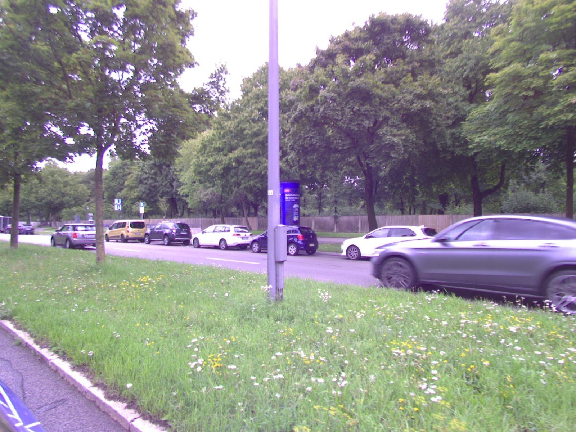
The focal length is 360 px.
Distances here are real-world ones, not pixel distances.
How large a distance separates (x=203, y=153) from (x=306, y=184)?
10148 millimetres

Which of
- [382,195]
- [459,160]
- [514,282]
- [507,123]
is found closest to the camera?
[514,282]

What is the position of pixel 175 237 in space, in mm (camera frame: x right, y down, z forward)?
(-7792, 1467, 24841)

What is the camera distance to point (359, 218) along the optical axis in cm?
3875

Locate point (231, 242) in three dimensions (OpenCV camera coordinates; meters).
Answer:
(-3.20, 1.46, 20.44)

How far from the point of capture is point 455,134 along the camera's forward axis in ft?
58.1

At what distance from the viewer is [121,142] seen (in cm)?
842

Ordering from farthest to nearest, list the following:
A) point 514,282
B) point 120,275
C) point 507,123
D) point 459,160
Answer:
point 459,160, point 507,123, point 120,275, point 514,282

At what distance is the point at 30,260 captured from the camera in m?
11.7

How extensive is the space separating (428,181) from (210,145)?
55.2ft

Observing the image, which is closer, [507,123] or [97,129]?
[97,129]

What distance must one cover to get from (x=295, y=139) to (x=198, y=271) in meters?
9.67

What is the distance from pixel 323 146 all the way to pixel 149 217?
7109cm

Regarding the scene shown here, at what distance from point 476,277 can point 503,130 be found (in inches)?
345

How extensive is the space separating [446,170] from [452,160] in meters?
1.30

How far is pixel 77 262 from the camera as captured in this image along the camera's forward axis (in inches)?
436

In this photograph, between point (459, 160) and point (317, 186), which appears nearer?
point (459, 160)

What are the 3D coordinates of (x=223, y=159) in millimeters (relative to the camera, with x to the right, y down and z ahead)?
(-4649, -3919, 25738)

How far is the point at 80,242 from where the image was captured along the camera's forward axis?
18236 mm

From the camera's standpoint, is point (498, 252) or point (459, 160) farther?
point (459, 160)

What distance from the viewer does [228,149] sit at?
27.4 m

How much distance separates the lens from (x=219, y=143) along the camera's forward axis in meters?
27.2

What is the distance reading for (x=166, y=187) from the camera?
221 ft
